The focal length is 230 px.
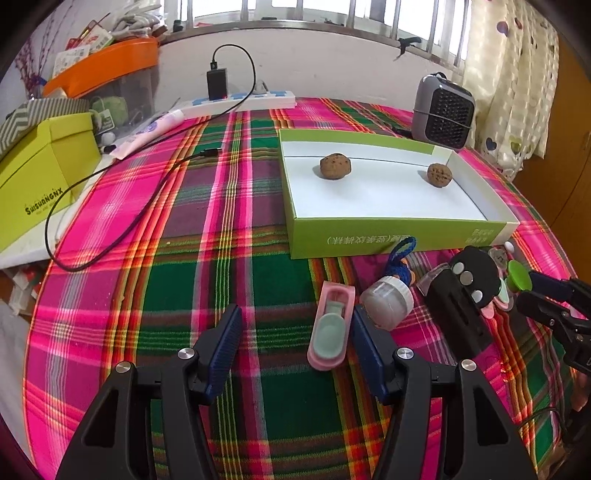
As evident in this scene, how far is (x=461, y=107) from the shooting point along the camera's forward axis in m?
0.24

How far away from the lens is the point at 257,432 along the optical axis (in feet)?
0.28

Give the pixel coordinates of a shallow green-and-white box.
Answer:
(399,242)

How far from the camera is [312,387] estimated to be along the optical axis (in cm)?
10.1

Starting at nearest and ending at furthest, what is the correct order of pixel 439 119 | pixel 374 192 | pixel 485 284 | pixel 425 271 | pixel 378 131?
1. pixel 485 284
2. pixel 425 271
3. pixel 374 192
4. pixel 439 119
5. pixel 378 131

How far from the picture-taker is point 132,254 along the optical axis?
0.481 feet

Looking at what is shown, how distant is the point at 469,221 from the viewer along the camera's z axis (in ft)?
0.45

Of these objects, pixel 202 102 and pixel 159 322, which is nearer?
pixel 159 322

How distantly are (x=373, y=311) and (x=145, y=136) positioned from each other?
0.38 meters

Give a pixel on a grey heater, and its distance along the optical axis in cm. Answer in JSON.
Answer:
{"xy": [443, 110], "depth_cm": 25.7}

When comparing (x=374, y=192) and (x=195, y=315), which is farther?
(x=374, y=192)

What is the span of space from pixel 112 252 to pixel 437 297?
0.806ft

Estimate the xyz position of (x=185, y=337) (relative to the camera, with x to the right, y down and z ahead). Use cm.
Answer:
(-6.3, 5.0, 11.3)

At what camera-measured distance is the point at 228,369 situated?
0.09m

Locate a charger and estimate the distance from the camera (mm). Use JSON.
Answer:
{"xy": [218, 85], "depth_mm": 337}

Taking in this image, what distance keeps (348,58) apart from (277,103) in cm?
30.4

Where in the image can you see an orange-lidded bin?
(103, 66)

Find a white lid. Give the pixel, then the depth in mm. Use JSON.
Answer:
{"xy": [388, 301], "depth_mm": 106}

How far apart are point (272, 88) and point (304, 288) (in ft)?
1.89

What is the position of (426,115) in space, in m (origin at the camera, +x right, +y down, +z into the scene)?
(0.209, -0.216, 0.272)

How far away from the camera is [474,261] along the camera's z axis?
5.02 inches

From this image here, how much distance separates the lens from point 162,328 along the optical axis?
0.376 feet

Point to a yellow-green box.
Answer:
(40, 173)
